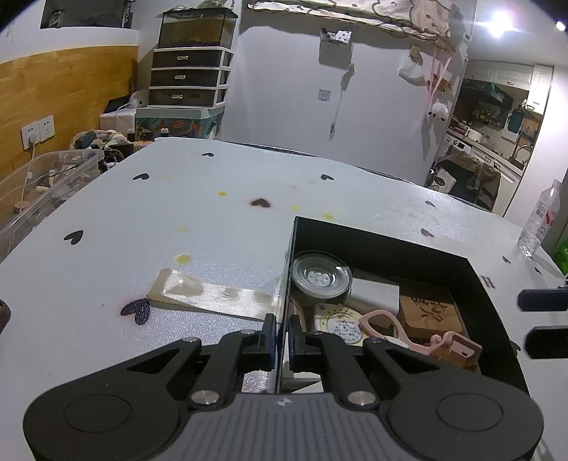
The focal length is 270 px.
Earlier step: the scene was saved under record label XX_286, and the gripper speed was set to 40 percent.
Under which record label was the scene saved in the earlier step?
The scene was saved under record label XX_286.
which is nearer, the black open-topped box at [472, 280] or the spot at pixel [163, 333]
The spot at pixel [163, 333]
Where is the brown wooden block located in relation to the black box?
The brown wooden block is inside the black box.
What depth does the camera see the round tin at [343, 325] at? Round it.
0.21 meters
Is the distance from the camera to the drawer tower at [188, 71] smaller than the distance from the camera to the point at [376, 294]? True or false?
False
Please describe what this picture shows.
A black open box filled with assorted small items stands on a white table decorated with dark hearts, with black gripper parts in the foreground and a room with drawers and a kitchen area behind.
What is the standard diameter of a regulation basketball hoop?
18 inches (about 46 cm)
I want to know how far the white heart-print table at [213, 199] is from the camera. Round it.
0.37 meters
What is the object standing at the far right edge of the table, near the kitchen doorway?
A clear plastic bottle
